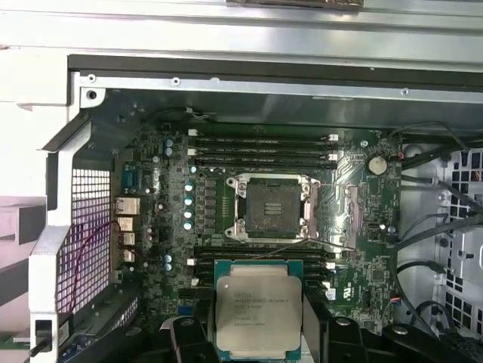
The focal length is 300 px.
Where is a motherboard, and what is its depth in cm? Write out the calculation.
Position in the image: (215, 192)
Endpoints: (120, 224), (395, 227)
Size in the image = sqrt((395 - 120)**2 + (227 - 224)**2) = 275 px
Physical size ~ 29.9 cm
Depth = focal length * physical size / size in the image = 300 * 29.9 / 275 = 32.6 cm
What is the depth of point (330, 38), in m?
0.350
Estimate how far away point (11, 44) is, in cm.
33.6
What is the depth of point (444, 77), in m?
0.182
